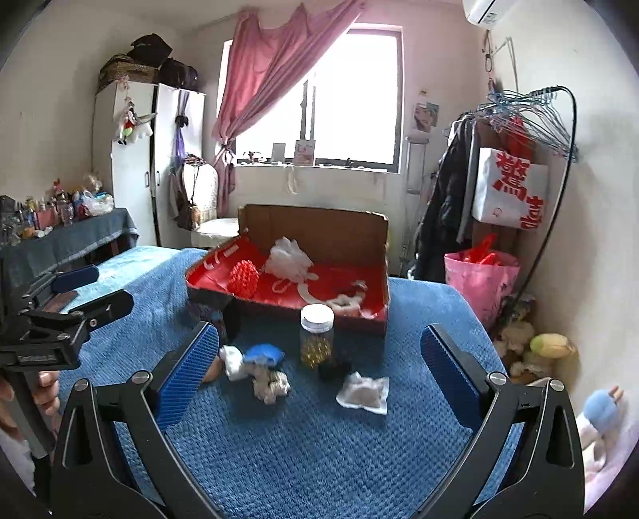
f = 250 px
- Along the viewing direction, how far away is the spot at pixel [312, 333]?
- about 29.3 cm
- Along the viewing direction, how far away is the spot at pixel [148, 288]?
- about 44.2 cm
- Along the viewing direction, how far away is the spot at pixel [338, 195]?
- about 200.8 cm
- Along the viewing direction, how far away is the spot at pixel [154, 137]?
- about 145.1 cm
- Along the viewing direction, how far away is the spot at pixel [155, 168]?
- about 155.4 cm
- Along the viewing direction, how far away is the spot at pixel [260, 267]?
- about 58.6 cm
